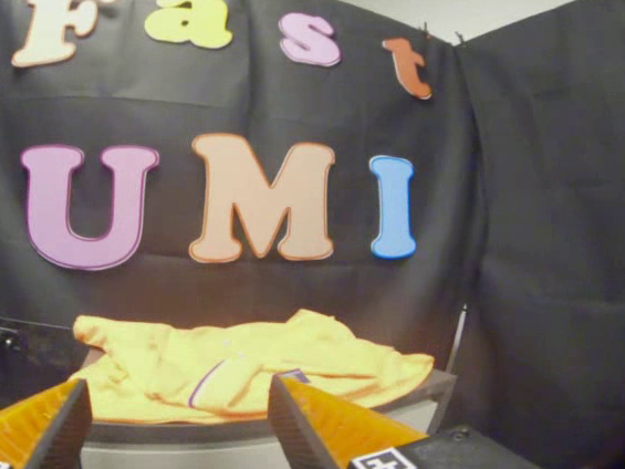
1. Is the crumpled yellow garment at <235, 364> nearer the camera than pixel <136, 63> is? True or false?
true
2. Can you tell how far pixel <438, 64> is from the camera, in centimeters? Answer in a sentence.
The depth of pixel <438, 64> is 121.4 centimeters.
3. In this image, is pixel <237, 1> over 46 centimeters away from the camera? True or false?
true
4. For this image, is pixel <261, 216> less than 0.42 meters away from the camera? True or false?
false
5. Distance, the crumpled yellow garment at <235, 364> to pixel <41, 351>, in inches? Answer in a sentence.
The straight-line distance between the crumpled yellow garment at <235, 364> and pixel <41, 351> is 12.8 inches.
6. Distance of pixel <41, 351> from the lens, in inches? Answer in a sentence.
Measured from the camera, pixel <41, 351> is 15.4 inches away.
